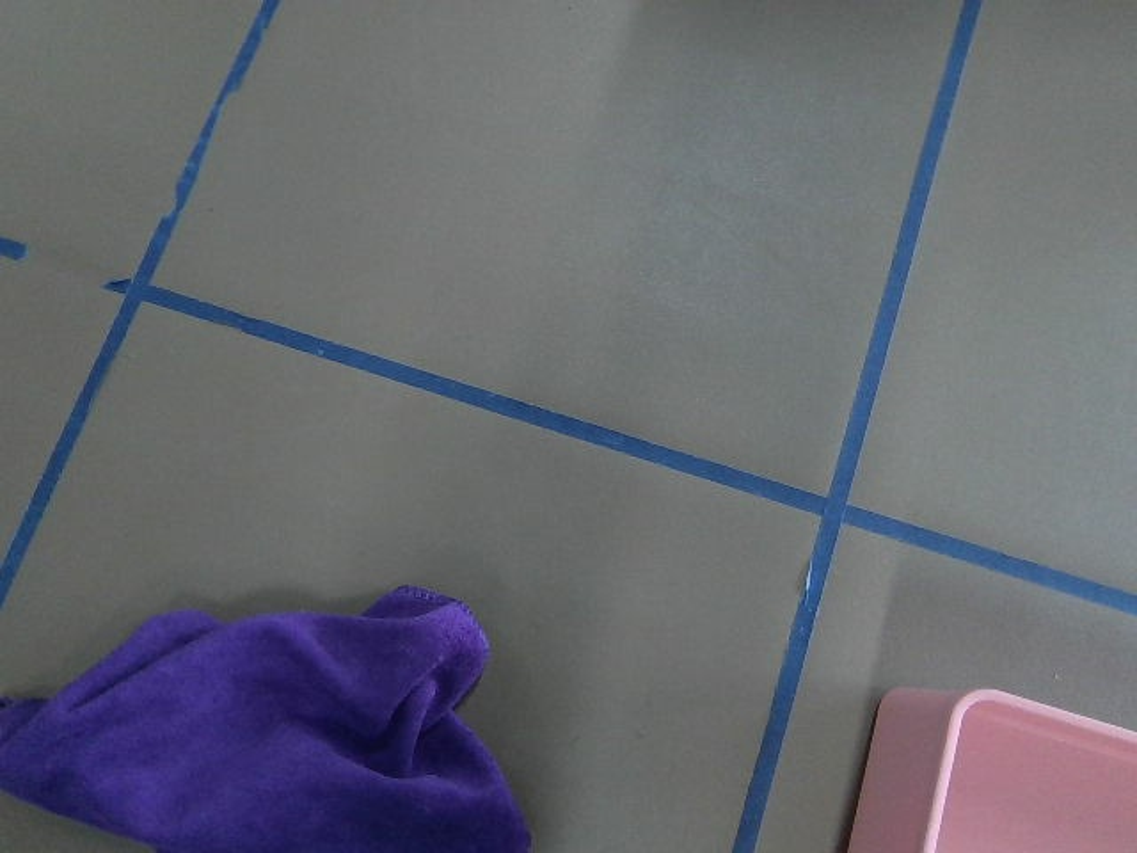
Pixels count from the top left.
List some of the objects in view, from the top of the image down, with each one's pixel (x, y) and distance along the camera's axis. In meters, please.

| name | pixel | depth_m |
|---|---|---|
| purple cloth | [299, 733] | 0.392 |
| pink plastic bin | [979, 770] | 0.398 |

